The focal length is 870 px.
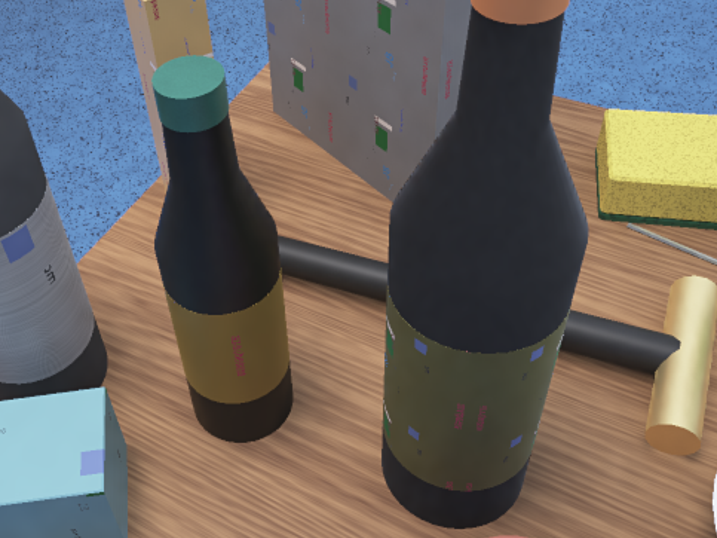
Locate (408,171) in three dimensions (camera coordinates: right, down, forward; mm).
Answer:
(33, -65, 597)

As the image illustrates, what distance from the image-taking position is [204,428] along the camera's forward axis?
0.505 meters

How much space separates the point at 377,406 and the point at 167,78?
0.811ft

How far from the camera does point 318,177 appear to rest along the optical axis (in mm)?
653

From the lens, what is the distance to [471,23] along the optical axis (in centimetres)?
28.7

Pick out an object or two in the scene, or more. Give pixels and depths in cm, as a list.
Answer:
- hammer [584,336]: 52.6 cm
- box [49,476]: 41.4 cm
- bottle [484,250]: 32.3 cm

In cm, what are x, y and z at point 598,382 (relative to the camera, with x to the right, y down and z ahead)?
(13.7, 6.5, 53.1)

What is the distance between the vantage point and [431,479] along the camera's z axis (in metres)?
0.437

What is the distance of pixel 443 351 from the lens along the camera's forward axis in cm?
36.2

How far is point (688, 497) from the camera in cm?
48.3

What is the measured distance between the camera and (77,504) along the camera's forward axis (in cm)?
41.5

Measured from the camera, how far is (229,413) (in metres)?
0.477

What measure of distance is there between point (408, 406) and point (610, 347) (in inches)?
6.61
